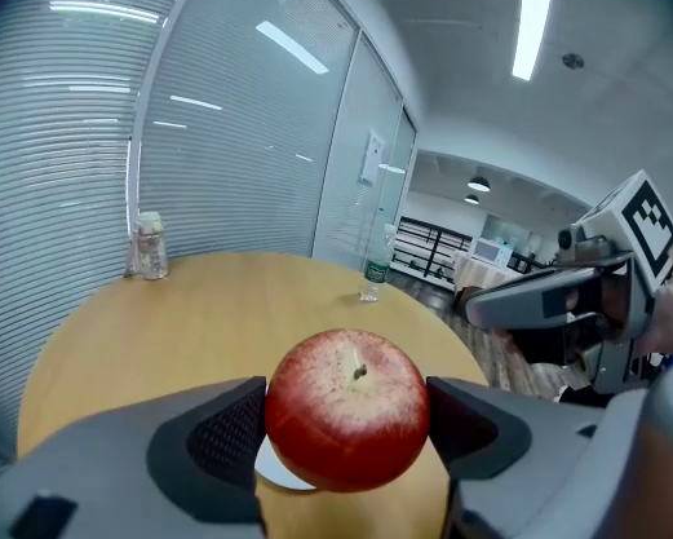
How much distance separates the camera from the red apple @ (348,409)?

52 mm

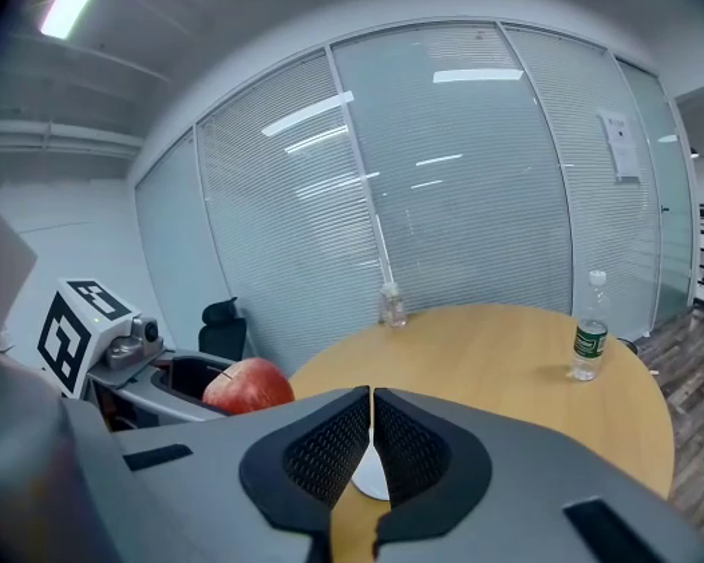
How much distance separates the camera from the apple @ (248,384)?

132 mm

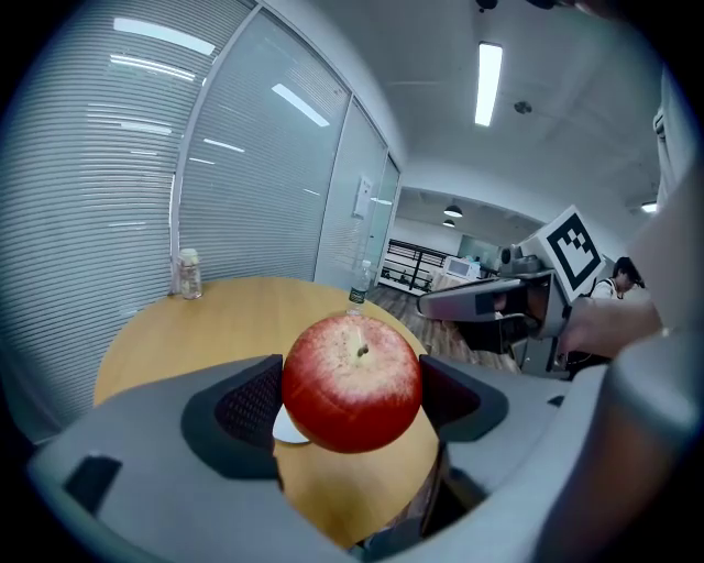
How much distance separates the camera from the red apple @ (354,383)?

56 mm

